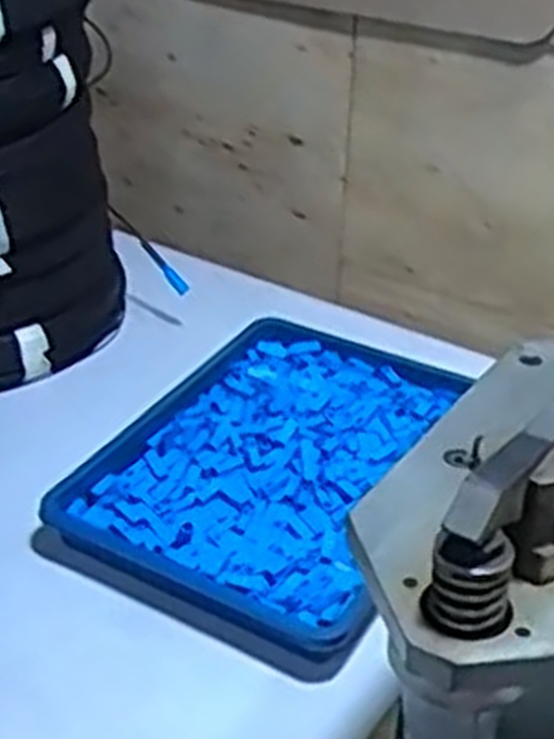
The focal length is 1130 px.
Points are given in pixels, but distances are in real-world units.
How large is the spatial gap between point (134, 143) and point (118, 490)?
1.803ft

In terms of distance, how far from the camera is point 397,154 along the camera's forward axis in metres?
1.10

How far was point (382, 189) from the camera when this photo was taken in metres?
1.13

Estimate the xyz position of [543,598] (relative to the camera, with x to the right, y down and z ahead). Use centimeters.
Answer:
(10.6, 9.1, 45.8)

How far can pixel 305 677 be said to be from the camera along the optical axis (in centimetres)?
70.3

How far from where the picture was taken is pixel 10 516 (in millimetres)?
818

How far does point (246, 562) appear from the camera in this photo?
768 millimetres

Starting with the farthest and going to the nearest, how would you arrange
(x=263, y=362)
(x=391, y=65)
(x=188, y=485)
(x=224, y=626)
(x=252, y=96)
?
(x=252, y=96)
(x=391, y=65)
(x=263, y=362)
(x=188, y=485)
(x=224, y=626)

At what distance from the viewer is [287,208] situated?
1.24 metres

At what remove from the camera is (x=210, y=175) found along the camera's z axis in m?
1.25

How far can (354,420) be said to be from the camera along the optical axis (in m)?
0.89

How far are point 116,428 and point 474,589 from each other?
1.582 feet

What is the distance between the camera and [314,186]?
1.21 meters

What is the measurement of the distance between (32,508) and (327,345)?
294 mm

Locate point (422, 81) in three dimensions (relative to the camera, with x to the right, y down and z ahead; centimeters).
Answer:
(13.3, -26.4, 104.8)

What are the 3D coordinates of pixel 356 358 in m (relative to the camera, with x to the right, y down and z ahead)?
(0.066, -0.009, 0.955)

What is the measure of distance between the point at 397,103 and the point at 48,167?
1.182 ft

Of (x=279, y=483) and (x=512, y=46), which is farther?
(x=512, y=46)

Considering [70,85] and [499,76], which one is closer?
[70,85]

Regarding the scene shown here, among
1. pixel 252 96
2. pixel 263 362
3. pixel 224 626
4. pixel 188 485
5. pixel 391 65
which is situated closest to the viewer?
pixel 224 626

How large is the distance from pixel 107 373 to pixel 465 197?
0.38 meters

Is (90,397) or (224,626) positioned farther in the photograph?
(90,397)

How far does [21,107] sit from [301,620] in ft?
1.43
